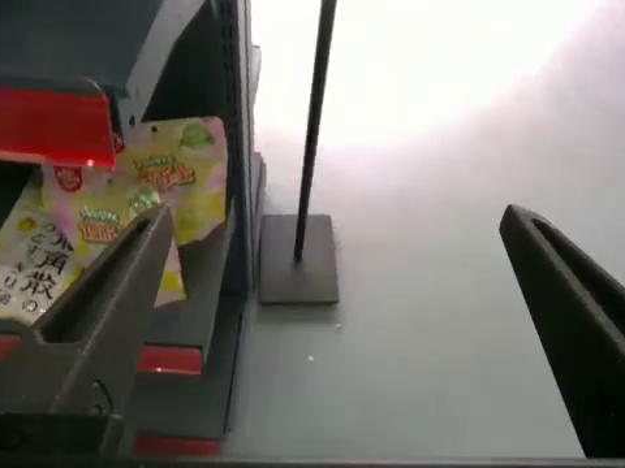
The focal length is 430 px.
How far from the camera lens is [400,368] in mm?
1133

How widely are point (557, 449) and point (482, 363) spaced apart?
0.833 ft

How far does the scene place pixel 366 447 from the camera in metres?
1.015

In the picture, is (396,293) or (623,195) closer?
(396,293)

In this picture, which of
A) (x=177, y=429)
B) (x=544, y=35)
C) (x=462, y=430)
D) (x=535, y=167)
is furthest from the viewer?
(x=544, y=35)

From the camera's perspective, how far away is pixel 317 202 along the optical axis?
1.381 m

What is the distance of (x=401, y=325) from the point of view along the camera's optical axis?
1.199m

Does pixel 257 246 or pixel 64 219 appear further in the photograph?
pixel 257 246

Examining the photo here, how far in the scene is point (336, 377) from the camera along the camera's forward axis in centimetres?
110.4

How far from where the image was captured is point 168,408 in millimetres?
896

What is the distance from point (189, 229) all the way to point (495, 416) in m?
0.923

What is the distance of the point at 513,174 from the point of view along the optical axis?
1.549m

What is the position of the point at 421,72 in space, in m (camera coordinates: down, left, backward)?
(-0.669, -0.449, -1.774)

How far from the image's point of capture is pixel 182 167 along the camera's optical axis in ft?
1.821

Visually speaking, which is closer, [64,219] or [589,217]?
[64,219]

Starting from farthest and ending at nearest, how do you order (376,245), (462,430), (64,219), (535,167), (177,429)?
(535,167)
(376,245)
(462,430)
(177,429)
(64,219)

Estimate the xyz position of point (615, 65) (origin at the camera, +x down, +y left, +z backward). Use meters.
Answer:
(-0.762, -1.367, -1.955)

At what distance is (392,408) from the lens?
1078mm

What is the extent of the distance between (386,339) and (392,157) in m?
0.661

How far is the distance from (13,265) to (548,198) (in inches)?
61.25

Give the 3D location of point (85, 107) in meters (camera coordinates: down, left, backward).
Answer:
(-0.067, 0.120, -0.223)

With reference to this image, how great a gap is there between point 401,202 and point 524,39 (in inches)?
47.17

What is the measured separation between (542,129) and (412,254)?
844 millimetres
